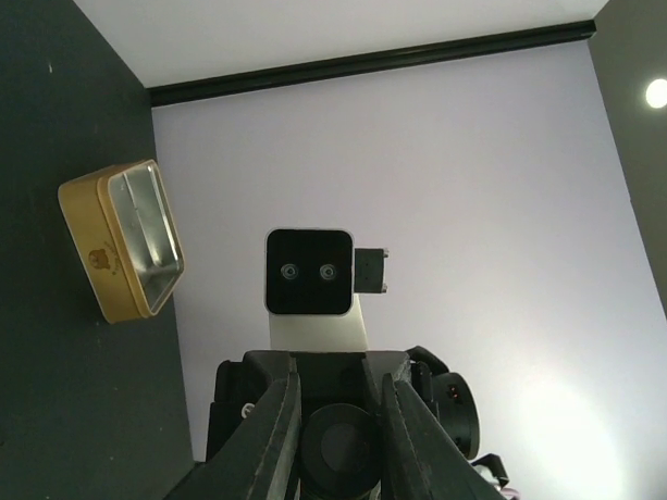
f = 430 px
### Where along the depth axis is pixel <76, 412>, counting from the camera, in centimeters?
44.7 cm

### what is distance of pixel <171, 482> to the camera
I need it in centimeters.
64.1 cm

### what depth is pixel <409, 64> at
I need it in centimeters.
90.1 cm

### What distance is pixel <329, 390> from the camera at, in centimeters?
17.8 cm

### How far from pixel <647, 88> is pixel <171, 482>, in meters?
1.058 m

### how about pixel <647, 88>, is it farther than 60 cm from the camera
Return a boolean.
true

